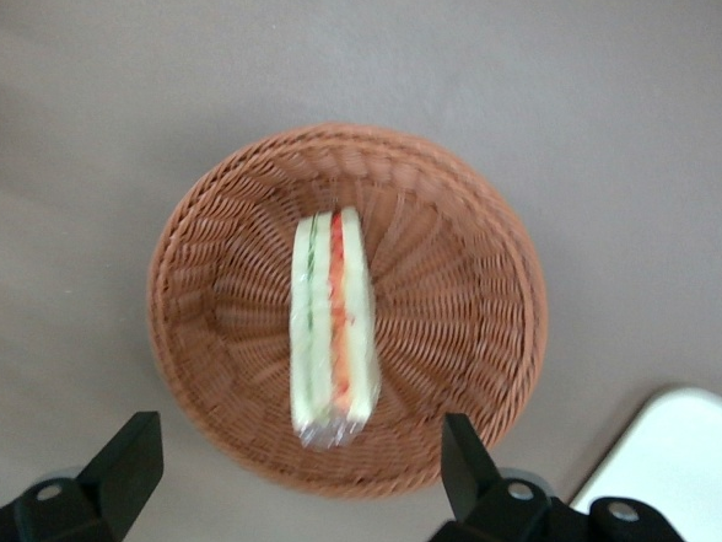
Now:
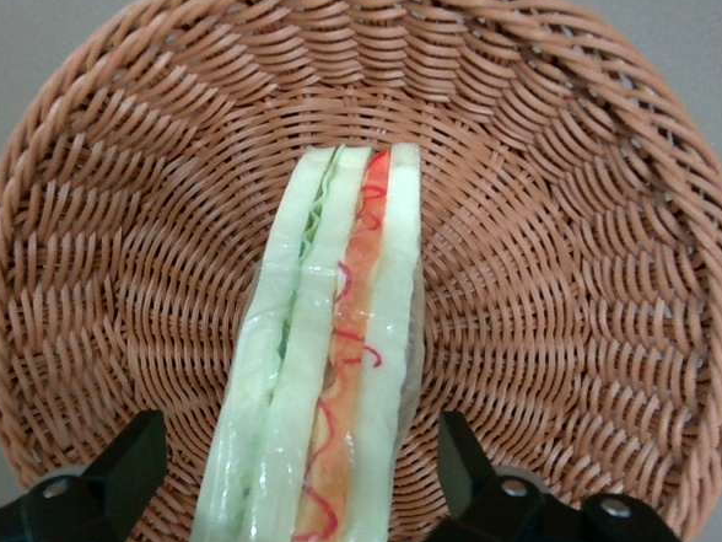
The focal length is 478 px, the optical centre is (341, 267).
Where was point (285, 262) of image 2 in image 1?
[302, 285]
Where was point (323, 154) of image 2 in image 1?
[308, 222]
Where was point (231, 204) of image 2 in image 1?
[266, 255]
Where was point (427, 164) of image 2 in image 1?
[366, 208]
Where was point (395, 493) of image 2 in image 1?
[397, 392]
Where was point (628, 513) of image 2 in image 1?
on the gripper
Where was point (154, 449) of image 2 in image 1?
on the gripper
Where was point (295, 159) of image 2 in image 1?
[294, 223]
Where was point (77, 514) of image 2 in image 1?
on the gripper
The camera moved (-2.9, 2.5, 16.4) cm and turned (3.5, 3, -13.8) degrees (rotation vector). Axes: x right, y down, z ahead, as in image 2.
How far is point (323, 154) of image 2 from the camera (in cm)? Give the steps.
Match in image 1: (308, 222)
Lens distortion: small
Corrected for the turn = (308, 222) rotated by (-3.5, -3, 13.8) degrees = (291, 241)
Disparity in y = 241 - 154 = 87 px
Pixels from centre = 241 - 267 = -26 px
Depth = (focal length * move down - pixels from centre * move ahead) / disparity = (478 * 2.5 - (-26) * 16.4) / 87 = (1195 - (-426.4)) / 87 = 1621.4 / 87 = 18.6 cm
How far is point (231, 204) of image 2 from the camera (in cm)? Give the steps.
Match in image 1: (266, 255)
Lens distortion: small
Corrected for the turn = (266, 255) rotated by (-3.5, -3, 13.8) degrees = (242, 263)
Disparity in y = 263 - 204 = 59 px
Pixels from centre = 263 - 267 = -4 px
Depth = (focal length * move down - pixels from centre * move ahead) / disparity = (478 * 2.5 - (-4) * 16.4) / 59 = (1195 - (-65.6)) / 59 = 1260.6 / 59 = 21.4 cm
